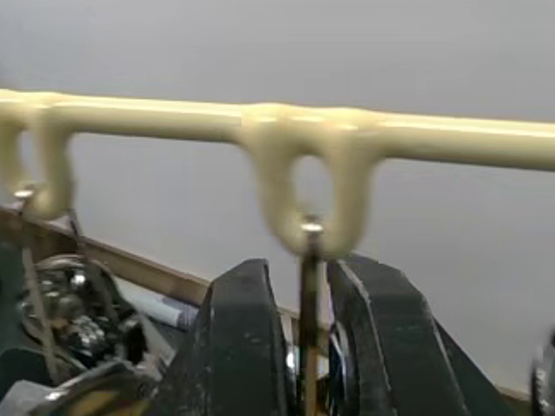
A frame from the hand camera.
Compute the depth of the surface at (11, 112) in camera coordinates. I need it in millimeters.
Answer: 107 millimeters.
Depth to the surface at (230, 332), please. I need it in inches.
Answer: 3.0 inches.
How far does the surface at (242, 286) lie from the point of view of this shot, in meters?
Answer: 0.086 meters.
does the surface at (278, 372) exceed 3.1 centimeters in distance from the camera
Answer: Yes.
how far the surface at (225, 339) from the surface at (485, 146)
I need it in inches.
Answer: 1.6 inches.
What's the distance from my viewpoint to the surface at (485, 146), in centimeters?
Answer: 8.5 centimeters.
